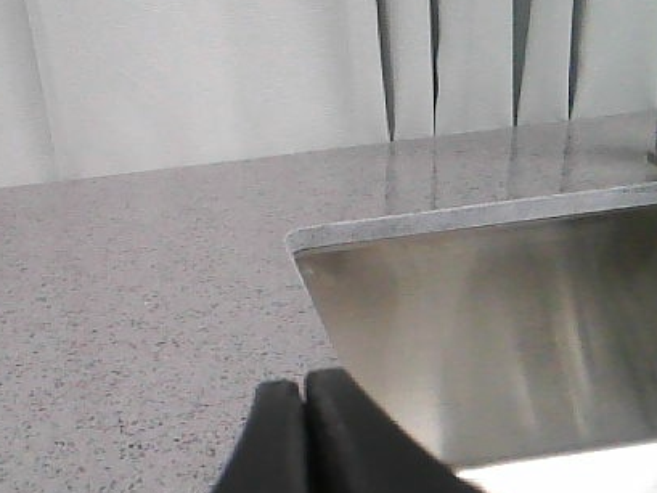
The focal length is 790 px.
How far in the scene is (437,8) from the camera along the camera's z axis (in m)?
0.638

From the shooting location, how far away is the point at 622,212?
0.537 m

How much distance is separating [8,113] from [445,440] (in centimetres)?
40.4

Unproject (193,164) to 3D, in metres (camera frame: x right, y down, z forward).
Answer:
(-0.109, -0.067, 0.636)

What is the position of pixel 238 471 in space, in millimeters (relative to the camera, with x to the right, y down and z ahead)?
(-10, 24, 85)

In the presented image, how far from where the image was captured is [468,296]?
1.734 feet

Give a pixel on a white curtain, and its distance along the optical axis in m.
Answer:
[198, 24], 0.597 m

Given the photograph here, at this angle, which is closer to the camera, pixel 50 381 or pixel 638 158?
pixel 50 381

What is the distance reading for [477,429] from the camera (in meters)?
0.573

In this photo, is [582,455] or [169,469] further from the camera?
[582,455]

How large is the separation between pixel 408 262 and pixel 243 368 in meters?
0.192

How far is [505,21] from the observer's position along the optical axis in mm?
648

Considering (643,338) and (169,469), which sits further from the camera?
(643,338)

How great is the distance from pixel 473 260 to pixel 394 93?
0.192 meters

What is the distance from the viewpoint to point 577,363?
573mm

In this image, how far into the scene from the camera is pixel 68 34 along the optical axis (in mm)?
574

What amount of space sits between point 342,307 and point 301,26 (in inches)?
9.31

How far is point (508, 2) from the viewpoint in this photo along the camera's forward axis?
25.28 inches
